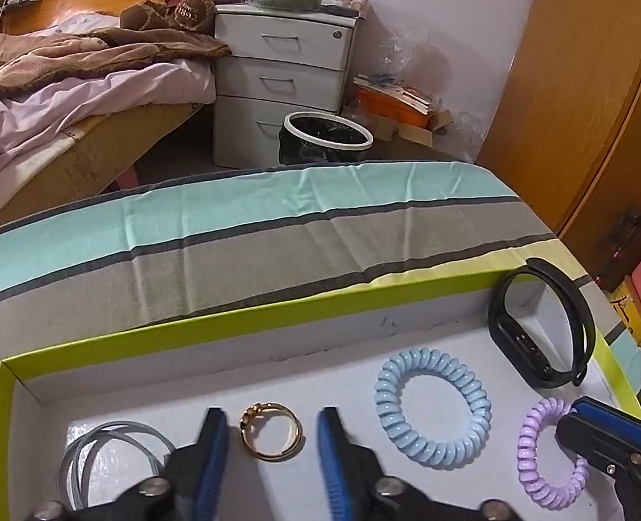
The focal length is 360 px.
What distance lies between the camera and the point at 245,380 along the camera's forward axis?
13.2 centimetres

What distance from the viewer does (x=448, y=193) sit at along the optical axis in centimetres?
28.0

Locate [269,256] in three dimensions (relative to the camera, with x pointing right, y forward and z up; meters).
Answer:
(-0.027, 0.189, 0.002)

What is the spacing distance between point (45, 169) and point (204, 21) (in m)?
0.665

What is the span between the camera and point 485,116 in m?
1.351

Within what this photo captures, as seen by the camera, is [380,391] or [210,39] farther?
[210,39]

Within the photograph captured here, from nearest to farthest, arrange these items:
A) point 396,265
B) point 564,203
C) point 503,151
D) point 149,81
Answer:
point 396,265, point 149,81, point 564,203, point 503,151

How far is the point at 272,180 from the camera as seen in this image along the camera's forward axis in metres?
0.237

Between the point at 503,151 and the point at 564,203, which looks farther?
the point at 503,151

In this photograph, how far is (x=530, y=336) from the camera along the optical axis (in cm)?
18.7

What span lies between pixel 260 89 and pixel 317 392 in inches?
41.87

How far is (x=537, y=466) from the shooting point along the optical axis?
0.124 m

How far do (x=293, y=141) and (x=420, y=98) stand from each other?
0.673 meters

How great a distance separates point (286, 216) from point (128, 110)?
692 millimetres

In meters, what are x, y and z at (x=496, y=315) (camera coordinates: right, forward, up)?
(0.095, 0.175, -0.025)

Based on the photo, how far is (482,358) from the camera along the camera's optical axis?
0.165m

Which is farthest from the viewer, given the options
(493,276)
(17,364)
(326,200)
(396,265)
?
(326,200)

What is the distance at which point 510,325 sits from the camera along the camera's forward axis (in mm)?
173

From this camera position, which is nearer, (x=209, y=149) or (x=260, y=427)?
(x=260, y=427)

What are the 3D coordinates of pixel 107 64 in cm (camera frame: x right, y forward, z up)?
(-47.5, 65.6, 50.0)

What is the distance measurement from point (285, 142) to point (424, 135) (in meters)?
0.586

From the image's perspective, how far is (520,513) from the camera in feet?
0.359

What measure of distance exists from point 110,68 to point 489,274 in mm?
879
